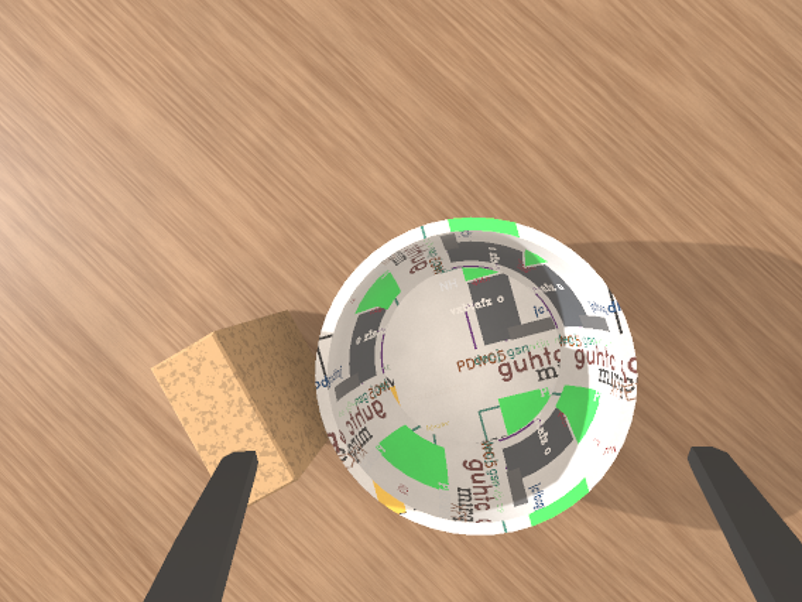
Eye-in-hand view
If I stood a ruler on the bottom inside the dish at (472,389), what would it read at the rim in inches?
1.7 inches

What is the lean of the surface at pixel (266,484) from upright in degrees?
89°

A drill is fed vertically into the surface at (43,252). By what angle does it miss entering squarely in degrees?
0°

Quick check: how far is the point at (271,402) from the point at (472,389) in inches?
3.4 inches

